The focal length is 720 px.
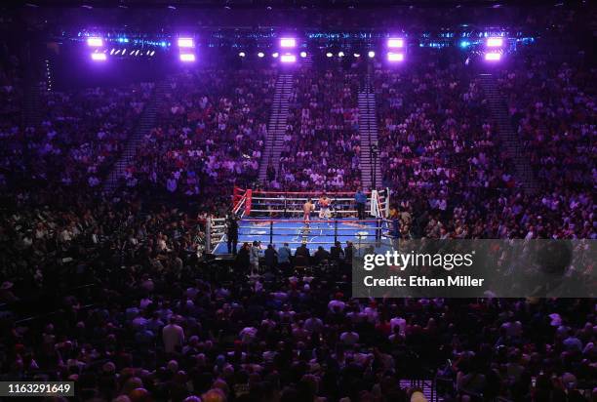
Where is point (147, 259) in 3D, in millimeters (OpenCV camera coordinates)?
(-3345, 1288, 15953)

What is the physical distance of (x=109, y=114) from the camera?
32.7 metres

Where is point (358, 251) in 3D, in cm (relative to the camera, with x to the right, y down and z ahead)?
(147, 123, 1759)

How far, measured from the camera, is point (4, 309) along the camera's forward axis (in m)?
12.0

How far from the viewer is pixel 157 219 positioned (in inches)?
833

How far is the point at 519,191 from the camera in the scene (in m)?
24.7

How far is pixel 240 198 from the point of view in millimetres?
24562

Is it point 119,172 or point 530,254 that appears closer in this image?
point 530,254

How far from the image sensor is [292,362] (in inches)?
347

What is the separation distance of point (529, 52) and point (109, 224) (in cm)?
2183

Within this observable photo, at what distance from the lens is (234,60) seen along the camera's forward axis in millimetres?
30578

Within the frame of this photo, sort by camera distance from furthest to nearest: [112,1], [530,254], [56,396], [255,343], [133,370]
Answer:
1. [112,1]
2. [530,254]
3. [255,343]
4. [133,370]
5. [56,396]

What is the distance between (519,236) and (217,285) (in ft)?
27.6

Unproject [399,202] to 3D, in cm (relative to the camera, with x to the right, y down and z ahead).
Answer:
(350, 5, 2495)

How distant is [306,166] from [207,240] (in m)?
11.1

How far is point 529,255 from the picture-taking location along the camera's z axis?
15922 mm

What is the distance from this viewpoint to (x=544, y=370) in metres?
9.05

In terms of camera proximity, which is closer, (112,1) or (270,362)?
(270,362)

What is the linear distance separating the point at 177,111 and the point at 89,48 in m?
4.99

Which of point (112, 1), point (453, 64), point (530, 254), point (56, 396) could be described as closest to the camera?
point (56, 396)

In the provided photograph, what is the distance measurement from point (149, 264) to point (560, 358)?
30.0ft

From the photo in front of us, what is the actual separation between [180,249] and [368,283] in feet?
15.4

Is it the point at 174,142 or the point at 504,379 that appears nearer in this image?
the point at 504,379
